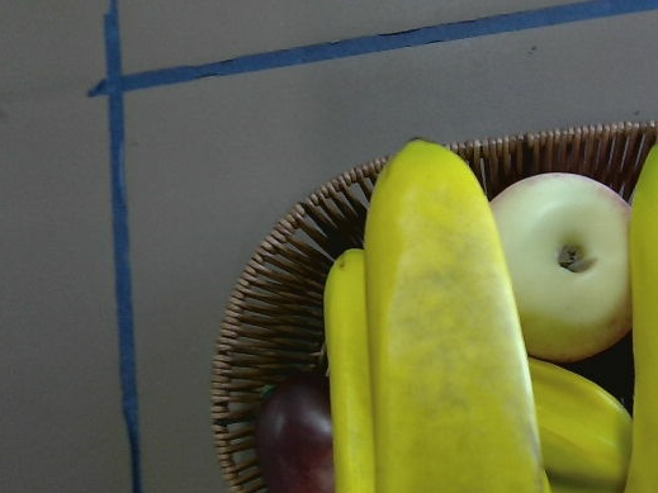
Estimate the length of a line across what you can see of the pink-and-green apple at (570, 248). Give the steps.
Physical size: about 7.6 cm
Edge pixels: (552, 172), (596, 352)
Size in pixels = sqrt((596 - 552)^2 + (352 - 172)^2) = 185 px
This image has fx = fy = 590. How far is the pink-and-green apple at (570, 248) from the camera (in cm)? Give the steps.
Depth = focal length * physical size / size in pixels = 590 * 7.6 / 185 = 24.2 cm
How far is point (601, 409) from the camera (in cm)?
24.0
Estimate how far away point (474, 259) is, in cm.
12.5
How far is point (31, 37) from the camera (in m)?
0.356
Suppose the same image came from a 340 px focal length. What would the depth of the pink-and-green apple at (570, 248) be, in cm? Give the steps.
Depth = focal length * physical size / size in pixels = 340 * 7.6 / 185 = 14.0 cm
